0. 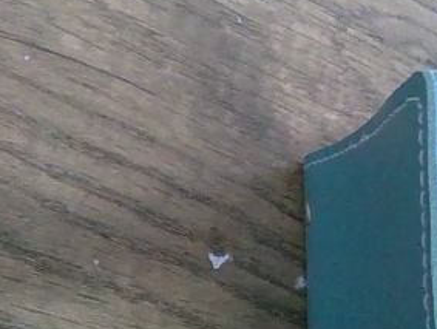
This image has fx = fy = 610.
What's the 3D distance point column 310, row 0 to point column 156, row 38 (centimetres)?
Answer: 5.3
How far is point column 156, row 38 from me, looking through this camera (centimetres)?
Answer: 15.7
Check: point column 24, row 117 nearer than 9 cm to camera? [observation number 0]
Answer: no
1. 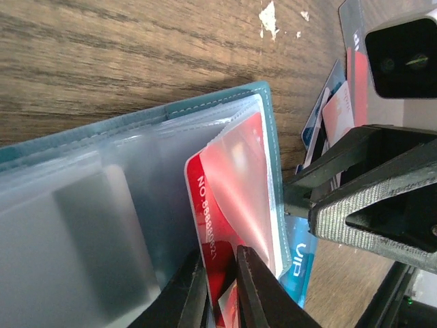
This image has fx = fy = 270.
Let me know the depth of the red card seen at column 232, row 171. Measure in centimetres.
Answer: 9.8
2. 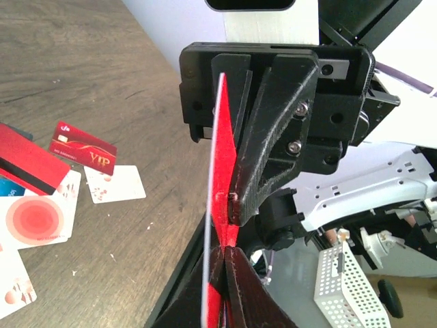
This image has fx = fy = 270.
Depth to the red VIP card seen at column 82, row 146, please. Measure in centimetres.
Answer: 36.1
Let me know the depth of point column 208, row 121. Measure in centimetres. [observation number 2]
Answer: 16.7
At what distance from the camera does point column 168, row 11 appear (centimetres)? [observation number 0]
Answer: 16.0
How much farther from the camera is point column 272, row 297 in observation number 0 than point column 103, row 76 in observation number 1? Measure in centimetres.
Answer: 8.7
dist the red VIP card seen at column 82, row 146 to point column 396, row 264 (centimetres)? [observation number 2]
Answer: 297.9
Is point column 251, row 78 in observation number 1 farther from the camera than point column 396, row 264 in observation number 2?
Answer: no
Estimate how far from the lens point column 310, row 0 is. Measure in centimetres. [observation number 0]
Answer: 18.6
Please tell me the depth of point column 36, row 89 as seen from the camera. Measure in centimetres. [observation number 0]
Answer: 13.7
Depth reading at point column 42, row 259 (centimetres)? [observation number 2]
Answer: 26.5
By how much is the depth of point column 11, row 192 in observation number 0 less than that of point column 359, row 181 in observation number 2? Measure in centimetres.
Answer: 27.2
